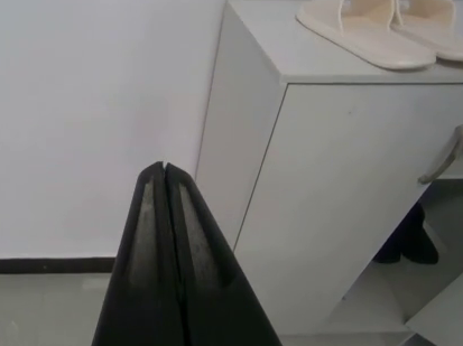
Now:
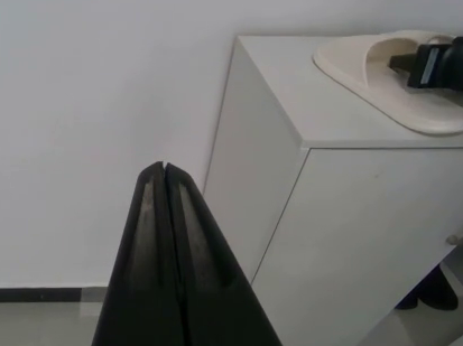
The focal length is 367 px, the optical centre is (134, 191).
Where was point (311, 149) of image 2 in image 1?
[288, 84]
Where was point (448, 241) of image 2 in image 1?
[420, 180]
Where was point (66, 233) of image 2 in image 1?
[68, 201]
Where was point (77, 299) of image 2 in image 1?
[80, 270]
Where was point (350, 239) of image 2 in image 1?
[331, 178]
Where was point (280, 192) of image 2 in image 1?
[265, 129]
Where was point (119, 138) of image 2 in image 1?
[118, 103]
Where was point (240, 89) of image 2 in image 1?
[230, 48]
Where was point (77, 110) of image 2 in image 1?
[79, 75]
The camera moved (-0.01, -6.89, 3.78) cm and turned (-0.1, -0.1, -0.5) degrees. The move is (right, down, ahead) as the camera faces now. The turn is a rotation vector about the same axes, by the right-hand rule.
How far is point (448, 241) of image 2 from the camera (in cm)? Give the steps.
Match in image 1: (420, 180)
Lens distortion: too large to triangulate
Estimated depth ≈ 42.5 cm
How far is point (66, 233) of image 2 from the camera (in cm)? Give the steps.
Match in image 1: (68, 201)
Lens distortion: small
With the camera's turn undone = (68, 201) rotated by (0.1, 0.1, 0.5) degrees = (69, 200)
Parallax in y = 200 - 233 = -33 px
Pixels from centre = 200 - 191 = 9 px
Depth = (focal length · move down - pixels from centre · move ahead) / parallax = (367 · (-6.89) - 9 · 3.78) / (-33) = (-2528.63 - 34.02) / (-33) = -2562.65 / (-33) = 77.7 cm
